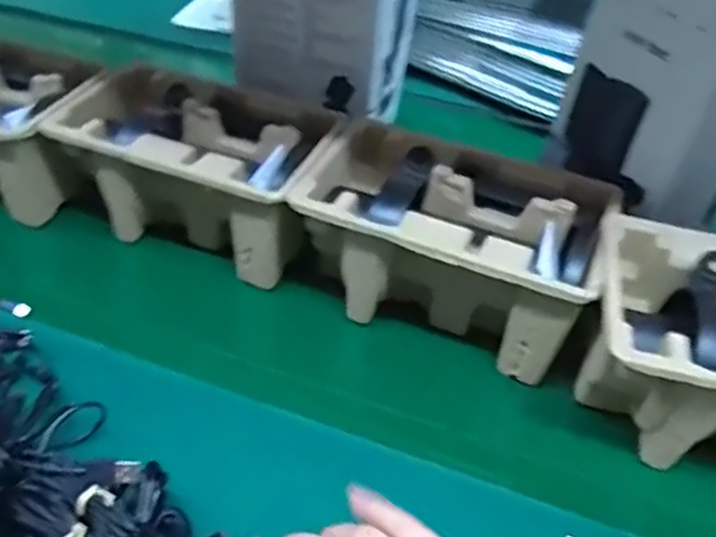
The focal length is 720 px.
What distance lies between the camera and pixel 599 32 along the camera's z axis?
22.30 inches

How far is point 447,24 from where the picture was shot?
88.3 cm

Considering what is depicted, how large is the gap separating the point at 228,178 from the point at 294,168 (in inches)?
2.22

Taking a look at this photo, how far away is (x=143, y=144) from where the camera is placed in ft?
1.866

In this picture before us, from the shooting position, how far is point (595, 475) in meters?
0.555

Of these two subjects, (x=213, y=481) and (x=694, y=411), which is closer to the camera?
(x=694, y=411)

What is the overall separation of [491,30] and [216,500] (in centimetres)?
63.2

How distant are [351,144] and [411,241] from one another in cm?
14.2

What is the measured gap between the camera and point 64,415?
1.488 feet

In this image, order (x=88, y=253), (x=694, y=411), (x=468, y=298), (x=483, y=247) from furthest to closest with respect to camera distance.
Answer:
1. (x=88, y=253)
2. (x=468, y=298)
3. (x=483, y=247)
4. (x=694, y=411)

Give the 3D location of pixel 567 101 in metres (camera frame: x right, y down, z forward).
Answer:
(0.167, -0.135, 0.609)

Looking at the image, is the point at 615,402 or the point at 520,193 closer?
the point at 615,402

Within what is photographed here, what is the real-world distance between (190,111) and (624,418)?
434 millimetres

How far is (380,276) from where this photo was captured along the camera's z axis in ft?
1.836

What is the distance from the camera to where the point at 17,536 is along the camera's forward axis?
0.392 metres

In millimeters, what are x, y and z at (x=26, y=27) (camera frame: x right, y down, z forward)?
(-690, -500, 1447)

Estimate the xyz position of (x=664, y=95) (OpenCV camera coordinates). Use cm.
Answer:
(21.7, -12.3, 54.5)

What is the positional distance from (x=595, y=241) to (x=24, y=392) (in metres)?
0.411

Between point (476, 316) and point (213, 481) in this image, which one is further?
point (476, 316)

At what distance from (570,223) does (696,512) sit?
0.736 ft

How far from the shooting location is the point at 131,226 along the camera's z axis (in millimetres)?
639

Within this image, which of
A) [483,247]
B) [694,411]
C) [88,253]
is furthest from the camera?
[88,253]

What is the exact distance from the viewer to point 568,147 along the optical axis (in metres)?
0.624
